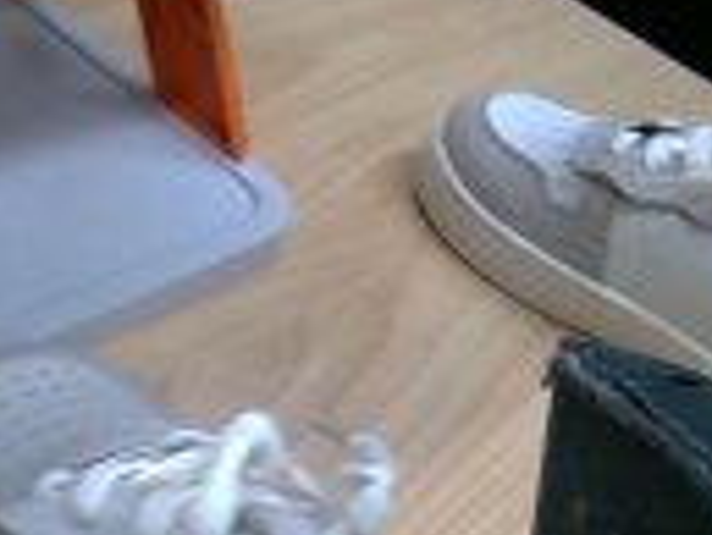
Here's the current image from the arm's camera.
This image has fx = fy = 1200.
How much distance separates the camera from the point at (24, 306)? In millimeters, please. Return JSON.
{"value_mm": 295}
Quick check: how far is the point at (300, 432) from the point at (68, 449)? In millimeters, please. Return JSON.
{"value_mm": 96}
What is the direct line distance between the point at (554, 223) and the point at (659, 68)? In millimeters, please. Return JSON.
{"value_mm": 198}
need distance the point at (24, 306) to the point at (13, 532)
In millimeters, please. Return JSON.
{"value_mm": 109}
